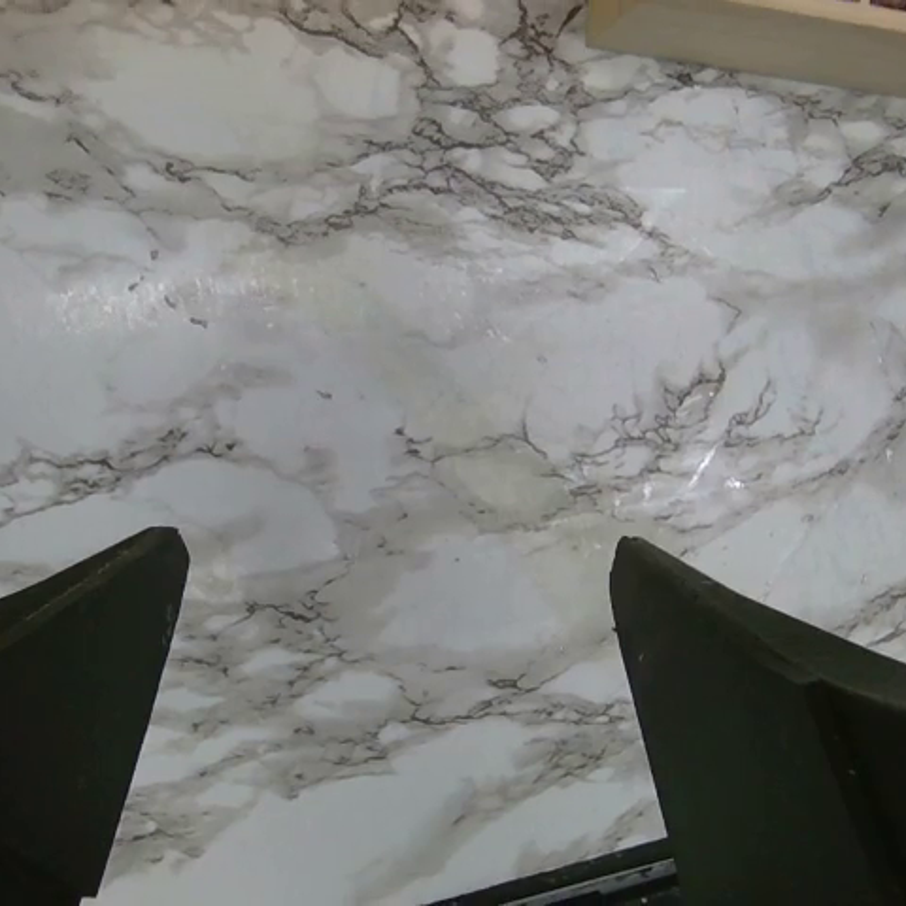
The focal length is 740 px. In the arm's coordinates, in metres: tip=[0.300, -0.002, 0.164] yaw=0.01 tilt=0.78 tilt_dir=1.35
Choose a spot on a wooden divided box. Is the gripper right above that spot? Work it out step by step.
Wooden divided box: pixel (827, 42)
Where the gripper would land: (322, 466)
Gap right in the picture: about 0.184 m
Gap up in the picture: about 0.157 m
Picture right, in the arm's axes = (cos(yaw), sin(yaw)) = (cos(0.01), sin(0.01)) = (1.000, 0.010)
Picture up, in the arm's axes = (-sin(yaw), cos(yaw)) = (-0.010, 1.000)
Move = gap right * picture right + gap up * picture up = 0.184 * (1.000, 0.010) + 0.157 * (-0.010, 1.000) = (0.182, 0.159) m
New position = tip + move = (0.300, -0.002) + (0.182, 0.159) = (0.482, 0.157) m
Length of the move = sqrt(0.182^2 + 0.159^2) = 0.242 m
Lined up (within 0.02 m)? 0.242 >= 0.02, so no
